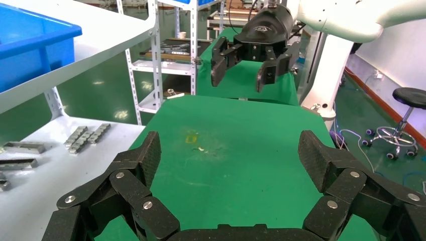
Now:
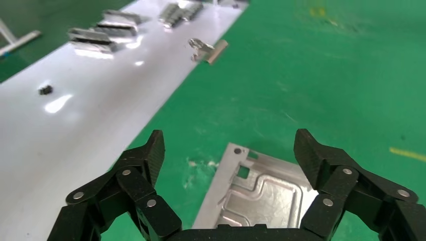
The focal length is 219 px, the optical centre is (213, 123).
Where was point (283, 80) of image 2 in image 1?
hidden
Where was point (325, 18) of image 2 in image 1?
[196, 145]
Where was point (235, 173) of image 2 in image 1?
out of view
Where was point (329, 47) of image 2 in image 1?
[193, 173]
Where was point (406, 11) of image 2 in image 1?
[250, 139]
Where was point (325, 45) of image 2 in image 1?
[190, 171]
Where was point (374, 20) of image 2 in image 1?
[229, 146]
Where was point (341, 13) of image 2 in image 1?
[208, 140]
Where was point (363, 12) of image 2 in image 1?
[224, 139]
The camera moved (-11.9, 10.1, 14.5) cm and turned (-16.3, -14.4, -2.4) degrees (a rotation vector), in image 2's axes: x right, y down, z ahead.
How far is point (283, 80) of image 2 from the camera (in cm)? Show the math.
Same point in image 1: hidden, so can't triangulate
Estimated depth ≈ 33.3 cm
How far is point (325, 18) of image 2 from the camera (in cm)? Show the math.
Same point in image 1: (196, 145)
Lens distortion: small
Without the rotation = (196, 145) rotated by (16.3, 14.4, 2.4) degrees = (252, 82)
Shift in x = 252 - 325 = -73 px
Pixels from centre = 252 - 213 = 39 px
Depth = (focal length * move right - pixels from centre * move ahead) / shift = (219 * (-11.9) - 39 * 14.5) / (-73) = (-2606.1 - 565.5) / (-73) = -3171.6 / (-73) = 43.4 cm
